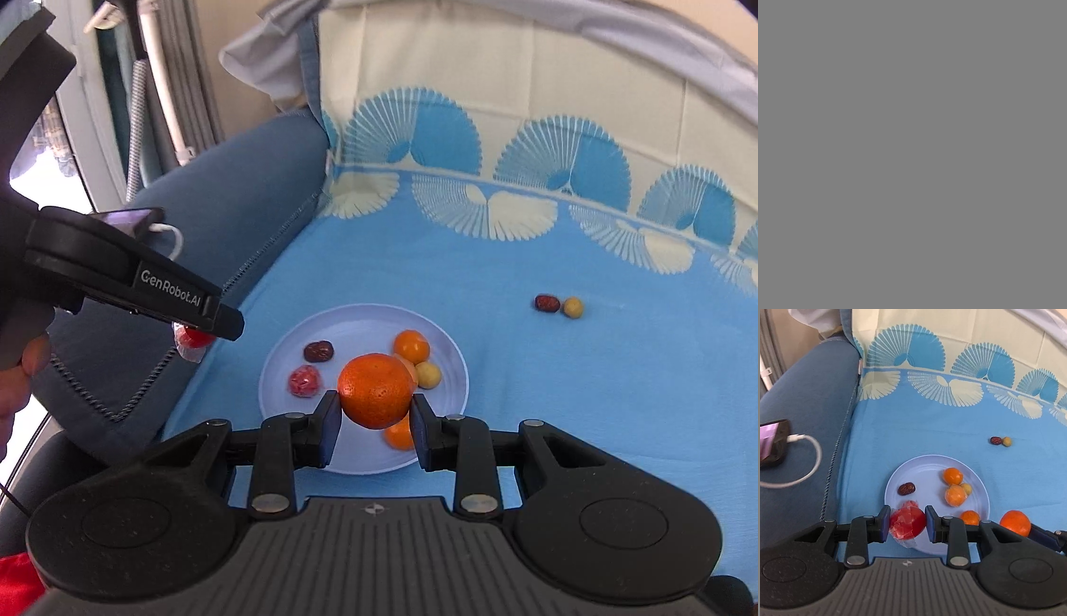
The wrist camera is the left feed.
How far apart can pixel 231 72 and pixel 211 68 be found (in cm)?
36.6

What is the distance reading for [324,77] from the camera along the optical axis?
1.911 feet

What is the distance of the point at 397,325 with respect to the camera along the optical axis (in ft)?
1.287

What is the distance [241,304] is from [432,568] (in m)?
0.439

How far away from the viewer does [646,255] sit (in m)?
0.473

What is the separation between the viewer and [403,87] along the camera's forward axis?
54.8 cm

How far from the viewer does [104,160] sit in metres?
0.772

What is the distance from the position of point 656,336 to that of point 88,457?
2.159 feet

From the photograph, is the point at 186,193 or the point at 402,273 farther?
the point at 402,273

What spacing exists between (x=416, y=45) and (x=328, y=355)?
56.3 centimetres

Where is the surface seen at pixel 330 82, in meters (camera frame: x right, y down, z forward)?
(-0.091, -0.464, 0.582)

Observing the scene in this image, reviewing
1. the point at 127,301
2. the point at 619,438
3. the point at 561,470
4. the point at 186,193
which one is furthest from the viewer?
the point at 186,193

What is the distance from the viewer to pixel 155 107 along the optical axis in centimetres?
61.9

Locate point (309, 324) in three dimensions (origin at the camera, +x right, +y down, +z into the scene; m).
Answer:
(-0.074, 0.006, 0.387)

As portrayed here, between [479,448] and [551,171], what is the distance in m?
0.639

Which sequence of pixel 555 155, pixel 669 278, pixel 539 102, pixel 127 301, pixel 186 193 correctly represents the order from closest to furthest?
1. pixel 127 301
2. pixel 186 193
3. pixel 669 278
4. pixel 539 102
5. pixel 555 155

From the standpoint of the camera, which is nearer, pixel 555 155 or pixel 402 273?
pixel 402 273

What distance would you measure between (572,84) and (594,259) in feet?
1.054

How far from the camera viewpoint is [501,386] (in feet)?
1.118

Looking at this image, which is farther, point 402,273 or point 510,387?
point 402,273

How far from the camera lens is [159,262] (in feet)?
0.344

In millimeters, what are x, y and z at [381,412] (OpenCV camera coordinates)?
(2, 33, 125)

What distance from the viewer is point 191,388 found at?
0.334 meters
